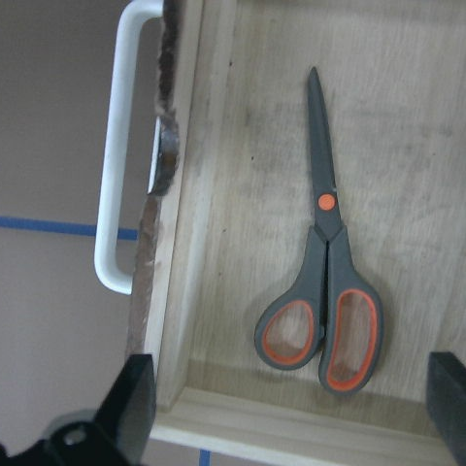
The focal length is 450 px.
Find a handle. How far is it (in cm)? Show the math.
Position in the image: (354, 320)
Endpoints: (328, 309), (381, 313)
Size in the image = sqrt((381 - 328)^2 + (313 - 309)^2) = 53 px
True size: about 3.1 cm
Depth = focal length * true size / size in the image = 450 * 3.1 / 53 = 26.3 cm
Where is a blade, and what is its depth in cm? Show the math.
Position in the image: (322, 170)
Endpoints: (308, 77), (331, 238)
Size in the image = sqrt((331 - 308)^2 + (238 - 77)^2) = 163 px
True size: about 9.4 cm
Depth = focal length * true size / size in the image = 450 * 9.4 / 163 = 26.0 cm
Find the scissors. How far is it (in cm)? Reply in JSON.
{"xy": [331, 308], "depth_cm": 26.3}
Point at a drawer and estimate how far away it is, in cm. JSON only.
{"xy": [443, 89], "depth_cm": 25.7}
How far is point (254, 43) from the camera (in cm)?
26.4
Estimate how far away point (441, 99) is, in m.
0.257
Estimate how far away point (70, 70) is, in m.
0.391
